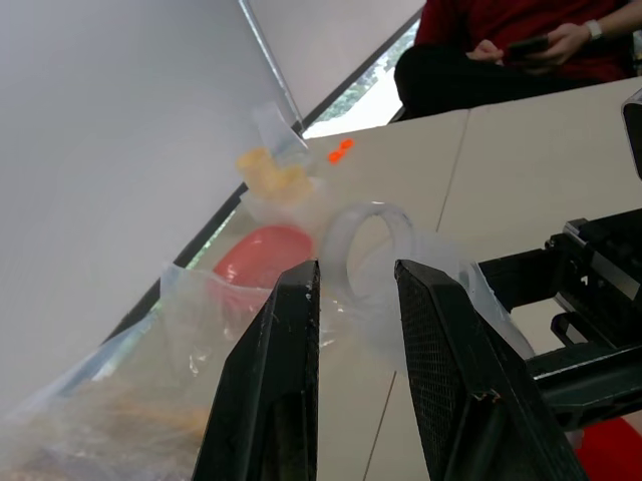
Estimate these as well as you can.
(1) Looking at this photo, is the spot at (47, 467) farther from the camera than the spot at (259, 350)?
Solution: yes
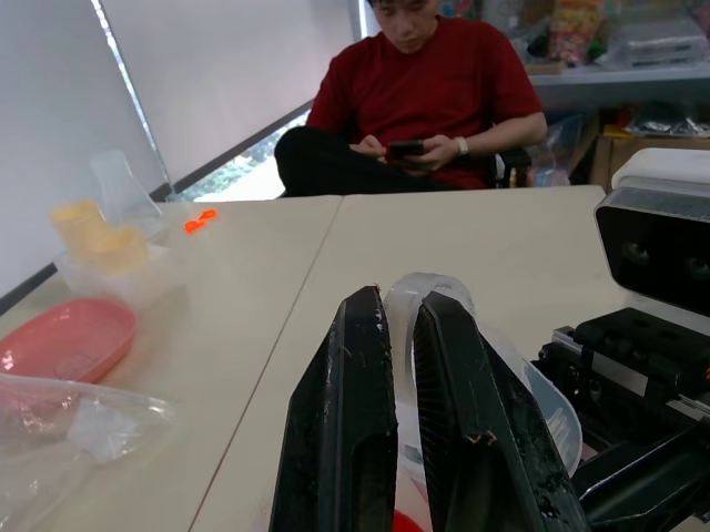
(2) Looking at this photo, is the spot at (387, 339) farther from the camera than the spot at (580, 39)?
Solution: no
